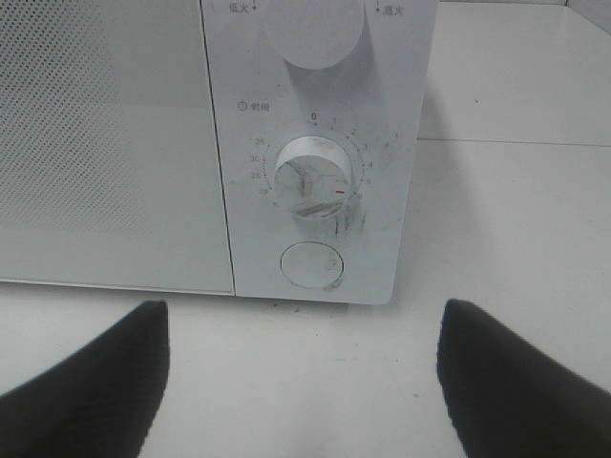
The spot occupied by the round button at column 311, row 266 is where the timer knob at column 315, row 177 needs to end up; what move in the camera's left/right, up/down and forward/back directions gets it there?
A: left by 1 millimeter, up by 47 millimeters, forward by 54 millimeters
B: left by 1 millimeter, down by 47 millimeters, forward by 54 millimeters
B
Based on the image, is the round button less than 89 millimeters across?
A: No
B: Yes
B
